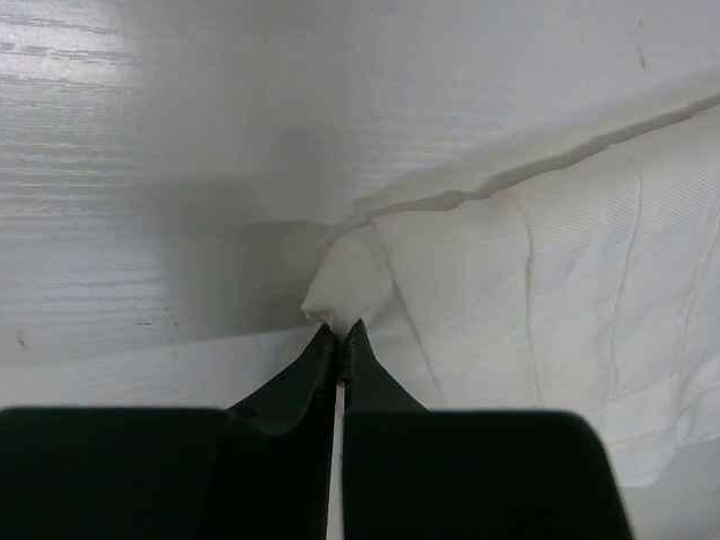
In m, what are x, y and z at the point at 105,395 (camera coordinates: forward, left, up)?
(0.139, 0.080, -0.039)

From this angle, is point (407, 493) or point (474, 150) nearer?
point (407, 493)

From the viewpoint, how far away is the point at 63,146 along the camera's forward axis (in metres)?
0.105

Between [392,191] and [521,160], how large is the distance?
0.047 meters

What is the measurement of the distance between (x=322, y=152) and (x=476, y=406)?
0.440 feet

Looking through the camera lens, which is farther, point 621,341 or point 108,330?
point 621,341

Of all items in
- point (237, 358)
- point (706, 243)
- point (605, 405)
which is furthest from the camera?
point (605, 405)

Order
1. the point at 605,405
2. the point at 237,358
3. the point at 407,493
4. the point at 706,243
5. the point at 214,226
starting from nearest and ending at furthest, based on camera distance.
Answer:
1. the point at 407,493
2. the point at 214,226
3. the point at 237,358
4. the point at 706,243
5. the point at 605,405

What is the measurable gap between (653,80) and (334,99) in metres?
0.113

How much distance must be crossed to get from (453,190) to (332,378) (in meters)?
0.080

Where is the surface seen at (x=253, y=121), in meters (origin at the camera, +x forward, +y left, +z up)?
(0.116, 0.028, 0.039)

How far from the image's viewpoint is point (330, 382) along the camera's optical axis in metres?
0.091

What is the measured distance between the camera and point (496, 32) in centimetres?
12.6

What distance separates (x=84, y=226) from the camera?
0.376 feet

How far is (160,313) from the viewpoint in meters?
0.132

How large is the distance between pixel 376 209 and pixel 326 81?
40mm

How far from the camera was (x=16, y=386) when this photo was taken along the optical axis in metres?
0.128

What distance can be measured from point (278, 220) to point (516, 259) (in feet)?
0.281

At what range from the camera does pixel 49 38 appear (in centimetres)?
9.5

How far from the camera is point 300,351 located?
0.156 m

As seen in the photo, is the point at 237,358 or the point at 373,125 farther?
the point at 237,358

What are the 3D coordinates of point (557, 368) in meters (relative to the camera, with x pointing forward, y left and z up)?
(0.202, -0.090, -0.045)

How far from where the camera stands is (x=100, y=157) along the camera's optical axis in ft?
0.357
